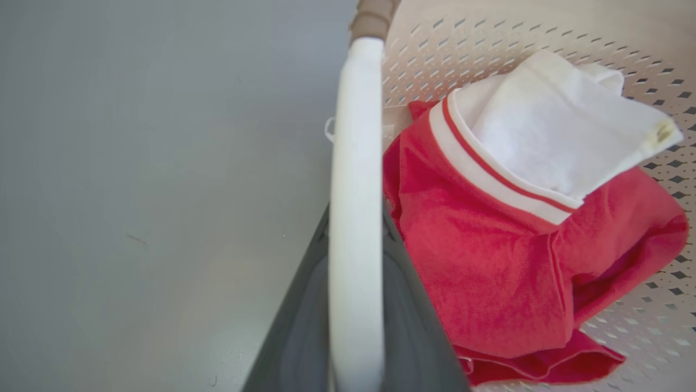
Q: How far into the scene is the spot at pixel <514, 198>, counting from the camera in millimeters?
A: ~114 mm.
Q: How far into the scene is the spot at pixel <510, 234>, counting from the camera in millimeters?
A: ~127 mm.
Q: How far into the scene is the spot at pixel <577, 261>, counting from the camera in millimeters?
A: ~128 mm.
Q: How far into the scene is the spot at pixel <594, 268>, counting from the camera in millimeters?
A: ~129 mm.
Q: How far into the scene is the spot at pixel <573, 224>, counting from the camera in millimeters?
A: ~128 mm.
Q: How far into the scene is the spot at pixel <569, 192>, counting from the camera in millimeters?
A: ~110 mm.
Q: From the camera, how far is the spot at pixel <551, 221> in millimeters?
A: ~115 mm.
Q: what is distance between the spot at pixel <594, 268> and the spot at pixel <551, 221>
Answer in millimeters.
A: ~46 mm.
